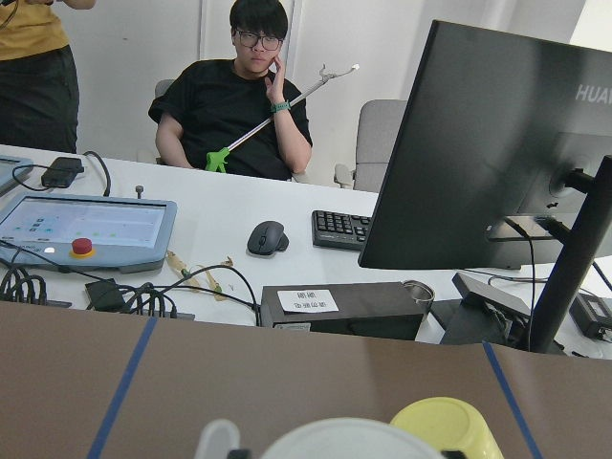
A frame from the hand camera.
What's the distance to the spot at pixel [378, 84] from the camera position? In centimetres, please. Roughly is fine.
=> About 226 centimetres from the camera.
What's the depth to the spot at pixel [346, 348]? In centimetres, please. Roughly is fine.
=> 51 centimetres.
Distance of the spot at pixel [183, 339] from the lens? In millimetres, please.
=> The camera is 480 millimetres from the spot at pixel [183, 339].
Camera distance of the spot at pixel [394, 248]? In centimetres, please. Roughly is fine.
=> 59 centimetres.
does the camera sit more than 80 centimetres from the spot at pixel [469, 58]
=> no
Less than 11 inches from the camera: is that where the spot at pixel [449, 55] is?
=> no
